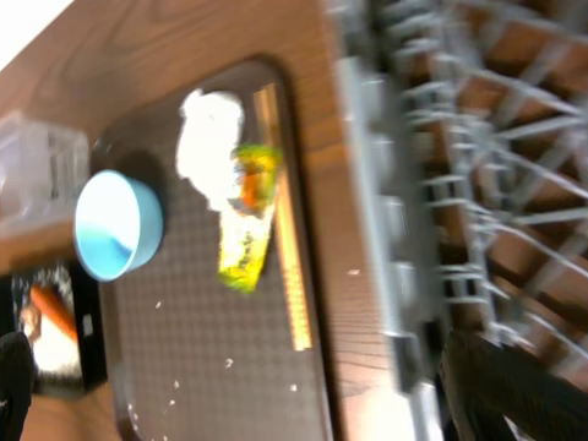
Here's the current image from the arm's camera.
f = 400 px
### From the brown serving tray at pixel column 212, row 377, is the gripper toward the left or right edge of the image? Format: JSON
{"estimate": "right"}

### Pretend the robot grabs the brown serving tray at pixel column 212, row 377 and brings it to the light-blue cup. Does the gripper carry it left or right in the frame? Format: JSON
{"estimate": "left"}

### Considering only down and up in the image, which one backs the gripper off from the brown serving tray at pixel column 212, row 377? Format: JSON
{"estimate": "up"}

